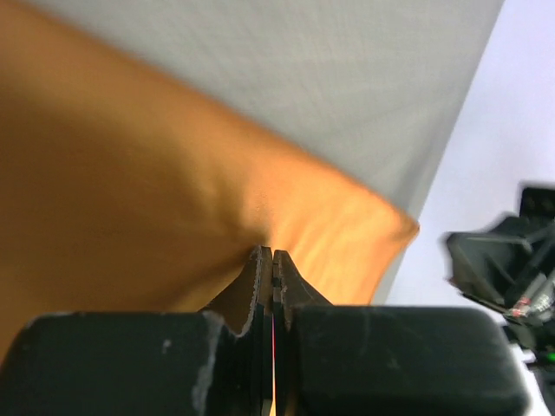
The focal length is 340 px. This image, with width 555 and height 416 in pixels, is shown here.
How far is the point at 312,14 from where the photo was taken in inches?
4.52

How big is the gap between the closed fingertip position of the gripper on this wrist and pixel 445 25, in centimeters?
22.7

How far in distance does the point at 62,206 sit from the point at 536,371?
452mm

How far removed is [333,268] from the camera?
0.253 metres

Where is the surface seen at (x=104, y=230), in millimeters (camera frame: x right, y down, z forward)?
(-41, 5, 80)

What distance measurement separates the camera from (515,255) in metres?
0.309

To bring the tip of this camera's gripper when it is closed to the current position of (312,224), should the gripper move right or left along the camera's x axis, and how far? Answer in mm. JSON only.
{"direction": "right", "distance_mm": 22}

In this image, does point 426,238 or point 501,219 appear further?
point 426,238

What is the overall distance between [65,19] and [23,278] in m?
0.051

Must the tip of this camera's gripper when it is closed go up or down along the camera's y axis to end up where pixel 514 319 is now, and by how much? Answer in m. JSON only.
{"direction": "down", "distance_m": 0.088}

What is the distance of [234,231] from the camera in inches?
4.95

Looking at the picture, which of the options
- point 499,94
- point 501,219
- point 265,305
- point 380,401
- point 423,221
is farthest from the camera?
point 423,221

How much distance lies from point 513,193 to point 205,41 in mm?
555

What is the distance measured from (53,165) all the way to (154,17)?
37 mm

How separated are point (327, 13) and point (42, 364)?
13.1cm

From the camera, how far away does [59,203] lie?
0.069 meters

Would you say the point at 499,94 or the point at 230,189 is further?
the point at 499,94

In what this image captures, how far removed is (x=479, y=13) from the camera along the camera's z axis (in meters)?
0.332

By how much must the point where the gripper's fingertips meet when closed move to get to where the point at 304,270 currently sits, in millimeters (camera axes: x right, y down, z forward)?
(19, 19, 58)

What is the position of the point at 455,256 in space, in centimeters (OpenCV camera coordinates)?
(15.4, 4.0, 29.3)

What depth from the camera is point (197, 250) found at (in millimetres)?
112

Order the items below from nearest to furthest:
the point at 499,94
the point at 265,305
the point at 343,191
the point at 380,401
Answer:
the point at 380,401 < the point at 265,305 < the point at 343,191 < the point at 499,94

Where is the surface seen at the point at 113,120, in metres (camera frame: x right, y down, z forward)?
(-0.035, -0.019, 0.071)

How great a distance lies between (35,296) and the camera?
0.073 meters

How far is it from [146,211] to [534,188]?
0.405 metres

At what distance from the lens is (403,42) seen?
194 mm
